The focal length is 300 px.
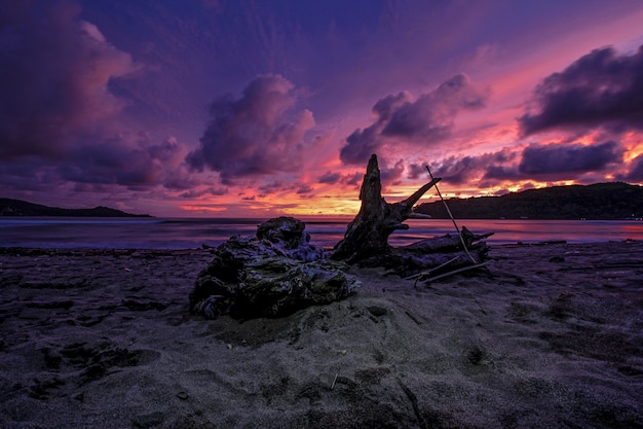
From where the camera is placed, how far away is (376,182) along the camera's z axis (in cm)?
948

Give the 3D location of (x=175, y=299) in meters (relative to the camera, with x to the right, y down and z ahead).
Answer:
(-3.14, 1.83, 6.35)

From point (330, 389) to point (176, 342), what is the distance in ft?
7.78

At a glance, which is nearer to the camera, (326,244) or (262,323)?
(262,323)

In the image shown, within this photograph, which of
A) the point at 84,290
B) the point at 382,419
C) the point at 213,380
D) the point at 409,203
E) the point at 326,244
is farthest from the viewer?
the point at 326,244

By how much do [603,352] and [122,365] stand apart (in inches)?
225

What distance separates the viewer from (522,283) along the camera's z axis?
7422 mm

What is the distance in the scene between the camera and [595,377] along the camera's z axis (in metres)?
3.01

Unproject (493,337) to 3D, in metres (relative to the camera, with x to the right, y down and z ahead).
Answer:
(2.32, 1.66, 3.99)

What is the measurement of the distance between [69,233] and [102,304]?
1525 inches

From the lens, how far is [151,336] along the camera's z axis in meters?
4.20

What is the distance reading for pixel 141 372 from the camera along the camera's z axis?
3.08 m

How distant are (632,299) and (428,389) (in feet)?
18.9

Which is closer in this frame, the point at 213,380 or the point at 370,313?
the point at 213,380

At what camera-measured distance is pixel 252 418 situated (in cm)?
247

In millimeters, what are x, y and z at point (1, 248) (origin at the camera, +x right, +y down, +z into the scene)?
(-18010, 1908, 16641)

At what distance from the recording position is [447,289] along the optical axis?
6520 millimetres

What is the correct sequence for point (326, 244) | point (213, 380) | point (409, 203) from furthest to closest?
point (326, 244), point (409, 203), point (213, 380)

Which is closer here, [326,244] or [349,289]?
[349,289]

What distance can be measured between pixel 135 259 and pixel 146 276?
5135 mm

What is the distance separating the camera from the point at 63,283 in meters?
7.51

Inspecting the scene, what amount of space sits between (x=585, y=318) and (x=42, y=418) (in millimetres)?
6990

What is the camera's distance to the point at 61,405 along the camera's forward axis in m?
2.58
